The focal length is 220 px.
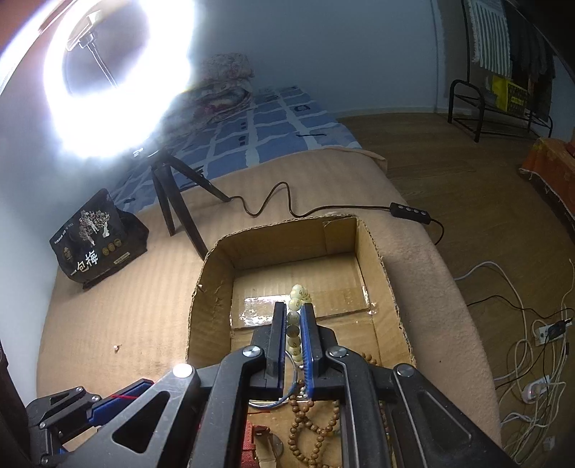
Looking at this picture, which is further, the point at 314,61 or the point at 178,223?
the point at 314,61

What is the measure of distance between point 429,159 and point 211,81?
111.4 cm

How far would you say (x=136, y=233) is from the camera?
14.06 inches

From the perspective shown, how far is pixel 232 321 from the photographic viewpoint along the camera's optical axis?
0.782ft

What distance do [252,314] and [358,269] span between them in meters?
0.131

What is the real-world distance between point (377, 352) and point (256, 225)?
249mm

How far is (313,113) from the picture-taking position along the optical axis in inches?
26.12

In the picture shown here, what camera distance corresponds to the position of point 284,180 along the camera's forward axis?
40.0cm

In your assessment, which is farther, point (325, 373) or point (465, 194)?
point (465, 194)

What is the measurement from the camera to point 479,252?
554mm

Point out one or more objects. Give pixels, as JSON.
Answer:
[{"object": "pale bead bracelet", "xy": [295, 324]}]

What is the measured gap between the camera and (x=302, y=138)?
1.735 feet

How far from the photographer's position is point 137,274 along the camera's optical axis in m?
0.339

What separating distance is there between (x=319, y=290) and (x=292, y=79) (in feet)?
4.848

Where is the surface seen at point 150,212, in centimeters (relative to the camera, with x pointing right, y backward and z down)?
(-34.0, -45.9, -9.2)

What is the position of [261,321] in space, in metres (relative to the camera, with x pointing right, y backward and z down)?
(-0.030, -0.231, 0.078)

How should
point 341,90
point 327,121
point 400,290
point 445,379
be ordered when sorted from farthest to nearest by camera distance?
point 341,90, point 327,121, point 400,290, point 445,379

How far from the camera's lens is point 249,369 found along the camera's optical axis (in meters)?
0.072
